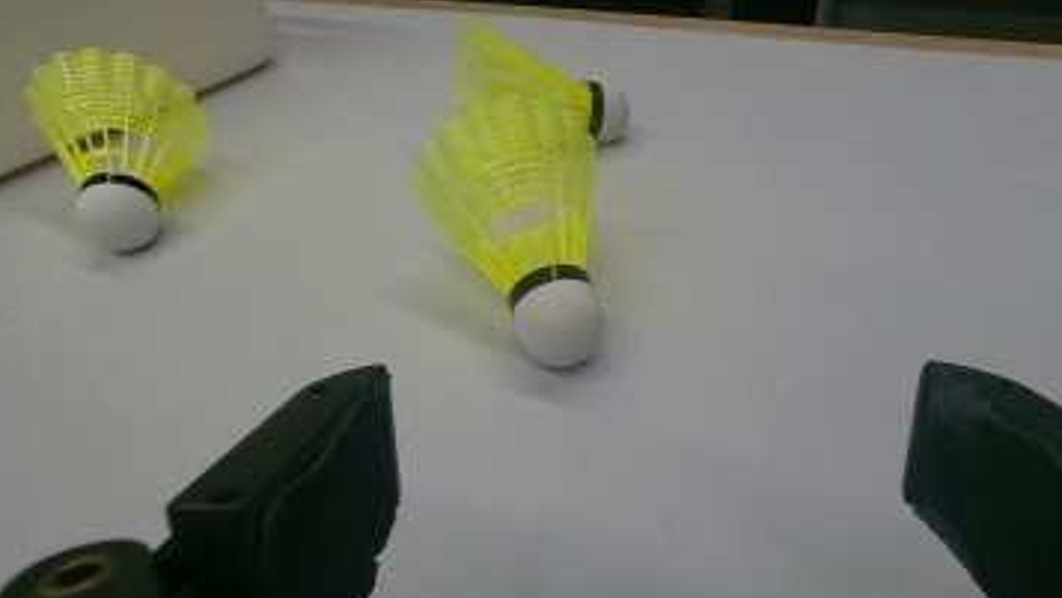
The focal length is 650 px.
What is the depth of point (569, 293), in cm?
18.3
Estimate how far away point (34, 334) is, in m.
0.22
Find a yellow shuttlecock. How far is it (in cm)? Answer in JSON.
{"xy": [117, 117], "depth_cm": 26.5}
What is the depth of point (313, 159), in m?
0.32
